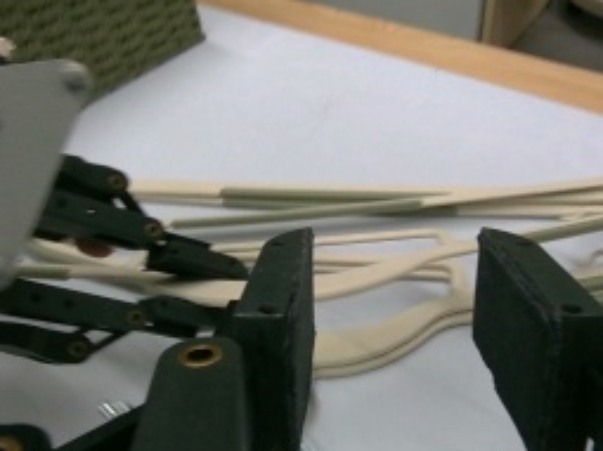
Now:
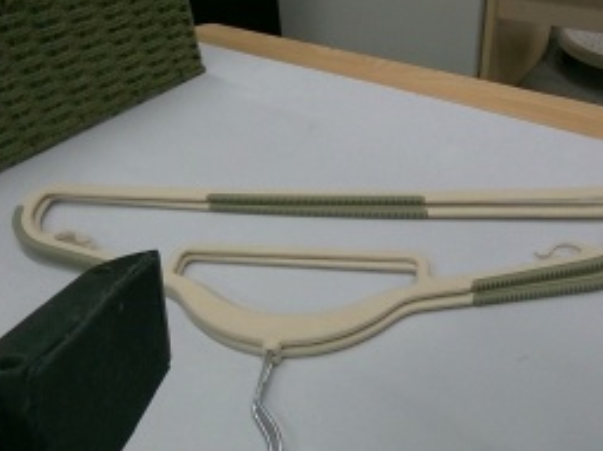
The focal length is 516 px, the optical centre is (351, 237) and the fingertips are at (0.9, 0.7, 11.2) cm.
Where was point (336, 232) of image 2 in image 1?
[363, 233]
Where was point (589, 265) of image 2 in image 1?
out of view
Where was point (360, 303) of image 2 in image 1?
[396, 317]
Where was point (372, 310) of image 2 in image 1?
[407, 326]
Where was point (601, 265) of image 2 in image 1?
out of view
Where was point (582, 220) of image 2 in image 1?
out of view
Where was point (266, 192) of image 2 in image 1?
[284, 187]
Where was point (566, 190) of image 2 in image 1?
out of view
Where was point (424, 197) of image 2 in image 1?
[453, 192]
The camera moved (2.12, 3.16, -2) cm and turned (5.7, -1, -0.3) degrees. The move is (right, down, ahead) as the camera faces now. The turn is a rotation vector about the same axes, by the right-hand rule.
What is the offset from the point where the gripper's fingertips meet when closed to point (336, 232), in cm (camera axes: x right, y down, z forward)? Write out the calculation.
In image 1: (363, 233)
Lens distortion: small
With the camera's turn undone = (363, 233) rotated by (-5.7, 1, 0.3) degrees = (372, 285)
Shift in y = 285 - 232 = 53 px
Pixels from centre = 285 - 237 = 48 px
Depth = (focal length * move down - pixels from centre * move ahead) / shift = (516 * 3.16 - 48 * (-2)) / 53 = (1630.56 - (-96)) / 53 = 1726.56 / 53 = 32.6 cm
Right of the camera = (x - centre x) * depth / focal length = (336 - 351) * 32.6 / 516 = -0.9 cm
Down from the camera = (y - centre y) * depth / focal length = (232 - 237) * 32.6 / 516 = -0.3 cm
From the fingertips = (right, down, depth) - fingertips = (-0.9, -0.3, 32.6) - (0.9, 0.7, 11.2) = (-1.8, -1.0, 21.4) cm
Between the fingers? no
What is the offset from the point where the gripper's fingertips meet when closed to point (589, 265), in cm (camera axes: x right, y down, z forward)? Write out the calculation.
In image 1: out of view, so can't triangulate
Depth by eye: about 27.7 cm
Right of the camera = (x - centre x) * depth / focal length = (589 - 351) * 27.7 / 516 = 12.8 cm
Down from the camera = (y - centre y) * depth / focal length = (265 - 237) * 27.7 / 516 = 1.5 cm
From the fingertips = (right, down, depth) - fingertips = (12.8, 1.5, 27.7) - (0.9, 0.7, 11.2) = (11.9, 0.8, 16.5) cm
Between the fingers? no
